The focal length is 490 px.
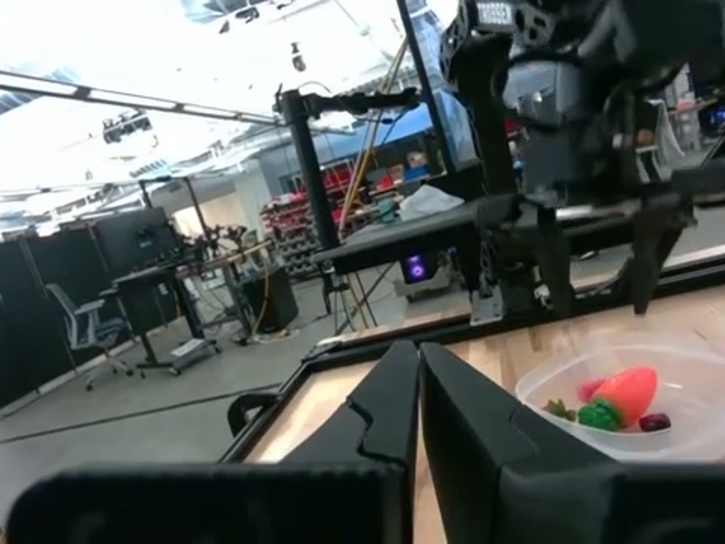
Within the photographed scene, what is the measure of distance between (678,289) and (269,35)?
5.01 meters

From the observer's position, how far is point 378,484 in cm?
3.4

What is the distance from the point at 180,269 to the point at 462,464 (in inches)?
191.62

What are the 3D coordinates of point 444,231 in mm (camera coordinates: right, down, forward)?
(187, -91, 1104)

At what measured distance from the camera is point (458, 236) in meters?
1.09

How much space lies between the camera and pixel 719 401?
0.41 metres

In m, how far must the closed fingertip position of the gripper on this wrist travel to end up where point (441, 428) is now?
0.03

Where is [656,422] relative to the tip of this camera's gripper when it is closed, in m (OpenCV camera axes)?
(0.242, 0.110, 0.304)

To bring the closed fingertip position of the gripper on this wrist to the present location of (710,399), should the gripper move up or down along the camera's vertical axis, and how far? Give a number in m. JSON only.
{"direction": "down", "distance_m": 0.093}

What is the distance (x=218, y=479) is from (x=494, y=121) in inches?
27.08

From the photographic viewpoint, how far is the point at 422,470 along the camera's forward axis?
0.48 m

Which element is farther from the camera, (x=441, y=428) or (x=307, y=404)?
(x=307, y=404)

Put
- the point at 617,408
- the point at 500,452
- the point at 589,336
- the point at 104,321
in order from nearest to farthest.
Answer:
the point at 500,452
the point at 617,408
the point at 589,336
the point at 104,321

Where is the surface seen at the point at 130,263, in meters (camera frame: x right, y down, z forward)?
(-2.216, -0.080, 4.709)

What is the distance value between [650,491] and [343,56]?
5.31 metres

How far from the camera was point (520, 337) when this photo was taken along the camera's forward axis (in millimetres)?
711

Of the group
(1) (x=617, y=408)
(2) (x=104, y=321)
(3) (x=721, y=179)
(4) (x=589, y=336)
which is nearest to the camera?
(3) (x=721, y=179)

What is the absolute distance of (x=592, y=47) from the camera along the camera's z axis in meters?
0.33

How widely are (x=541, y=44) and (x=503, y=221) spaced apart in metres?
0.14

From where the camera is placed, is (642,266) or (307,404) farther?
(307,404)

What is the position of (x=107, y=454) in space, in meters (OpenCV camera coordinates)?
(-1.532, 1.096, 2.946)

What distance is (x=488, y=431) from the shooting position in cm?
6.5

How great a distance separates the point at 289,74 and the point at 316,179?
14.048ft

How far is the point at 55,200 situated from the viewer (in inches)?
200.08

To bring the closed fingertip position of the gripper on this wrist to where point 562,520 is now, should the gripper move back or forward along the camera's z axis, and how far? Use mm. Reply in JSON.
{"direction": "back", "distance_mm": 67}

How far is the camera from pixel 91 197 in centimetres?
513.1

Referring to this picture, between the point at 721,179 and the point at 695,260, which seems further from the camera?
the point at 695,260
